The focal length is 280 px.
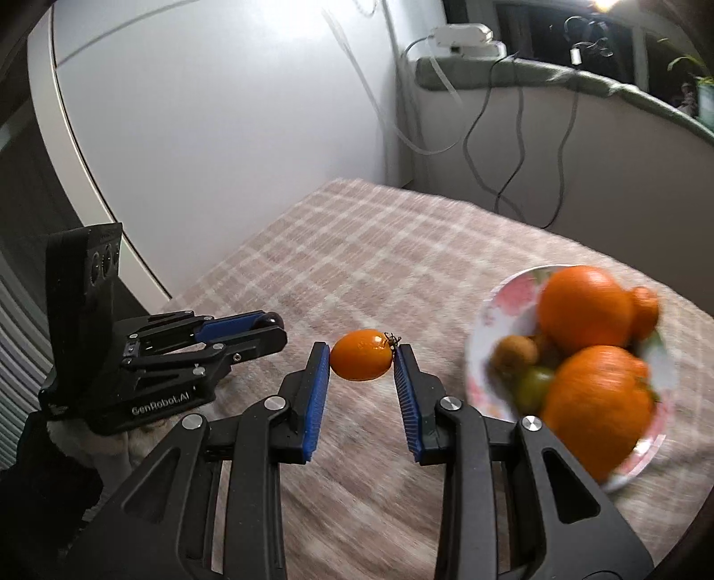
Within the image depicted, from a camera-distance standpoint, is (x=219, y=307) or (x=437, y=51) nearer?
(x=219, y=307)

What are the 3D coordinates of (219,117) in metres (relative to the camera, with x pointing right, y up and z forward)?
(-0.195, 0.232, 0.300)

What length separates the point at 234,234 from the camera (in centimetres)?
39.2

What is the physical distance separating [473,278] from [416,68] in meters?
0.515

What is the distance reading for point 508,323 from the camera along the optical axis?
0.176 metres

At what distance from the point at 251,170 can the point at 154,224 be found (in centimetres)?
16.8

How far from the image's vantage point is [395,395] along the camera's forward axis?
181mm

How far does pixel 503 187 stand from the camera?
0.506m

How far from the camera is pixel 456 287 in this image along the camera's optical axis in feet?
0.787

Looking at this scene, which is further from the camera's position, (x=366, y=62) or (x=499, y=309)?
(x=366, y=62)

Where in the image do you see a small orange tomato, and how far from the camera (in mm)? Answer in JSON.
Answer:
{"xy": [361, 354], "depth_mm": 120}

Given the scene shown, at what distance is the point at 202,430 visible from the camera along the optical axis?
2.45 inches

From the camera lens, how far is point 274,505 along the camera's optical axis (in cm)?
4.4

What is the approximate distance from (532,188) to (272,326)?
1.827 feet

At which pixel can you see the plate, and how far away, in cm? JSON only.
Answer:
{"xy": [500, 303], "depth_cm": 18.0}

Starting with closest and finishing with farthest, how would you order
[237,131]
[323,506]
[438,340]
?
1. [323,506]
2. [438,340]
3. [237,131]

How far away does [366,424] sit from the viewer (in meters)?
0.168

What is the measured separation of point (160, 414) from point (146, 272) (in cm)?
29.2

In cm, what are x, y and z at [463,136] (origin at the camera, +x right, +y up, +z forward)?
(22.5, 31.2, 49.9)
